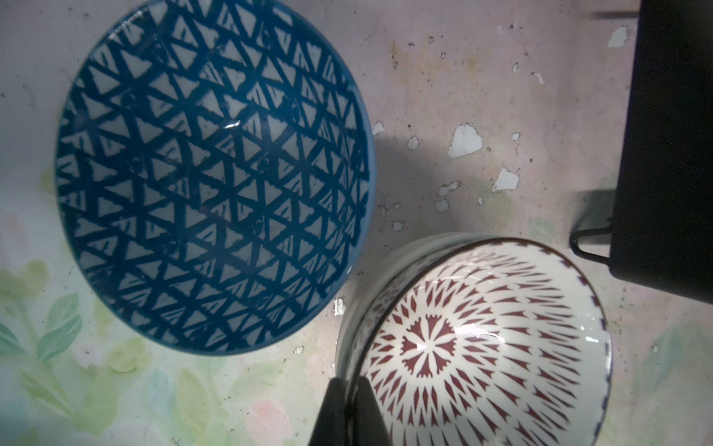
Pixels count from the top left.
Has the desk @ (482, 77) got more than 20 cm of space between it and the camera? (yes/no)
no
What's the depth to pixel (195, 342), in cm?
I'd say 9.0 cm.
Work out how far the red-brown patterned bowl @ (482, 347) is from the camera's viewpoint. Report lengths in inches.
Depth: 5.2 in.
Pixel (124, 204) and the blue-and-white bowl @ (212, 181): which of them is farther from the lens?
The more distant is the blue-and-white bowl @ (212, 181).
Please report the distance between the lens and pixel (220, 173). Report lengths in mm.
I'd estimate 130 mm.
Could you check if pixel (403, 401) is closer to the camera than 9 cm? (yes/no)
no
